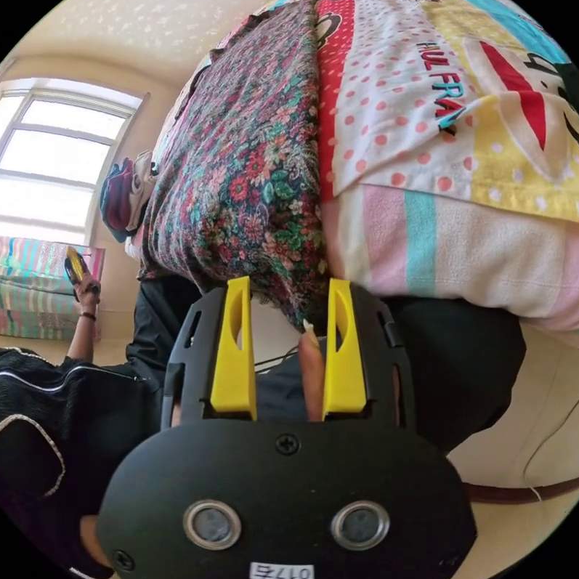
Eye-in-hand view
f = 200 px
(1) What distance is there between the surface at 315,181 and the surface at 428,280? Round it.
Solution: around 11 cm
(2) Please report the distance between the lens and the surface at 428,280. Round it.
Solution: around 11 cm
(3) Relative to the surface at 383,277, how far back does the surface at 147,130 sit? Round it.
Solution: around 103 cm
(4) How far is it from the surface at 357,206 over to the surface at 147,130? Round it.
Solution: around 210 cm
